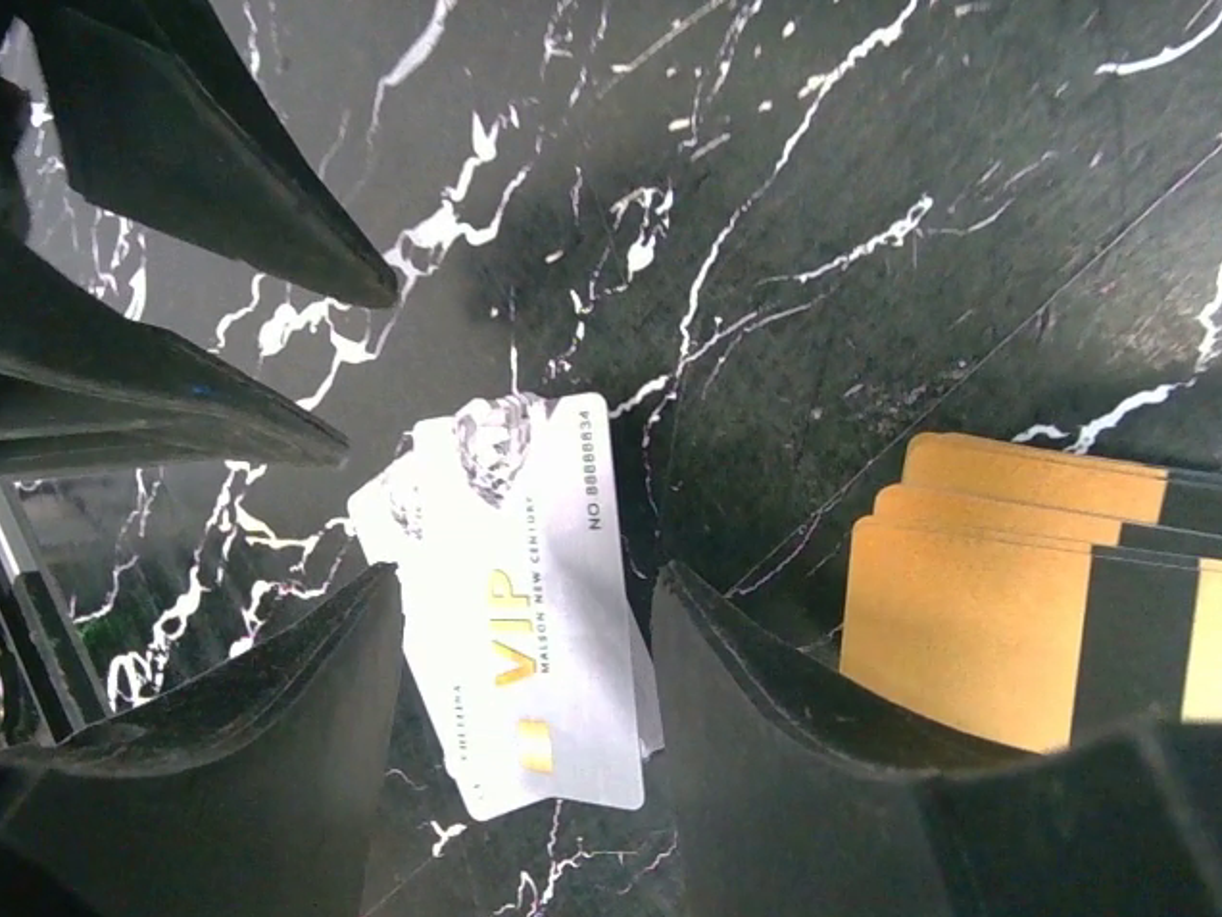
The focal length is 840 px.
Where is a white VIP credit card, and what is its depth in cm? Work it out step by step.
Position in the image: (490, 510)
Edge pixels: (468, 406), (537, 799)
Span in pixels = √((537 − 468)² + (799 − 406)²) = 399 px
True span ≈ 8.9 cm
Distance from the camera = focal length × true span ÷ span in pixels = 840 × 8.9 ÷ 399 = 18.7 cm
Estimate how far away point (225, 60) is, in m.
0.16
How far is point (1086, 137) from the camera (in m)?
0.14
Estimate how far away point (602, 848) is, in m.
0.20
